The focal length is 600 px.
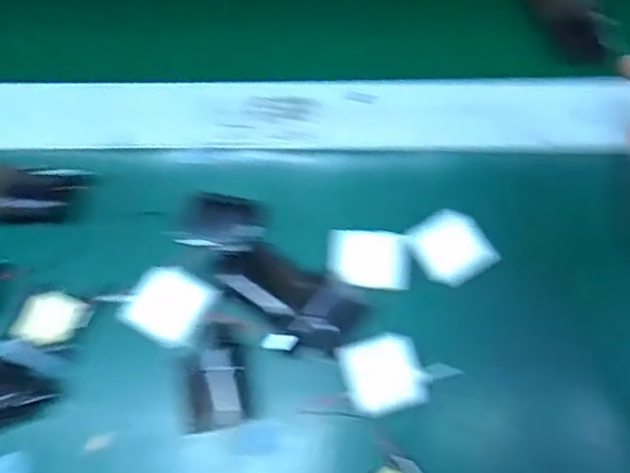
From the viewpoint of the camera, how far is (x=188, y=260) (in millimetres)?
358

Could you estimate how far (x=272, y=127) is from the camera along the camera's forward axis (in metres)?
0.399

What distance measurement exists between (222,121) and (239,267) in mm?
106

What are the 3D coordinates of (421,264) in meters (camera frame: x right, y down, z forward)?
(0.064, 0.016, 0.356)

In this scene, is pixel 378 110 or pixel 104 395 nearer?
pixel 104 395

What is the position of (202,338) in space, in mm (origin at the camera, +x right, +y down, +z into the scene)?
(-64, 58, 351)

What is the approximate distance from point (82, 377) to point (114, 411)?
0.090 feet

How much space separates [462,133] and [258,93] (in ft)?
0.454

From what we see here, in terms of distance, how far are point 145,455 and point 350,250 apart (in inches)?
6.44

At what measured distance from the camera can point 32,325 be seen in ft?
1.205

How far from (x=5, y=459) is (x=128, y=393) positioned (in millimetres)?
75

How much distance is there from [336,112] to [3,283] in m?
0.232

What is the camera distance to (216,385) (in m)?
0.329

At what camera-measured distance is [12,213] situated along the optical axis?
383mm

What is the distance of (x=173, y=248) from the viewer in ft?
1.198

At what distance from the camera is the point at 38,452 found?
352 millimetres

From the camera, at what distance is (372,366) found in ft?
1.084

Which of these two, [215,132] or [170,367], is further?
[215,132]

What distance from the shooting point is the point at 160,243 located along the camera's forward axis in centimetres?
36.9

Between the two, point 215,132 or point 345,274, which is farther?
point 215,132

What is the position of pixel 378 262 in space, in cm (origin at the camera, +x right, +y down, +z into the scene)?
(3.8, 1.5, 35.7)
